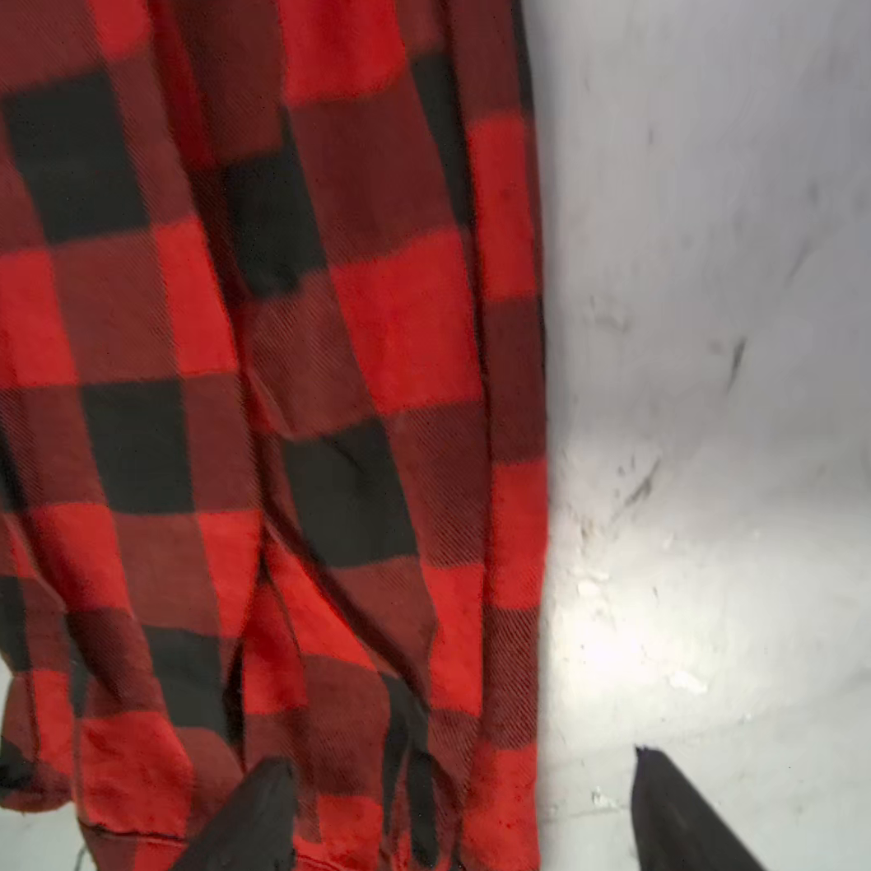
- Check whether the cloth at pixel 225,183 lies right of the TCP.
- no
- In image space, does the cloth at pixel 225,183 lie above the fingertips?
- Yes.
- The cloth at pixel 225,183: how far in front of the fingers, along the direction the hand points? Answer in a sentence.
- Looking down the gripper's axis, the fingertips are behind the cloth at pixel 225,183 by 10.7 centimetres.
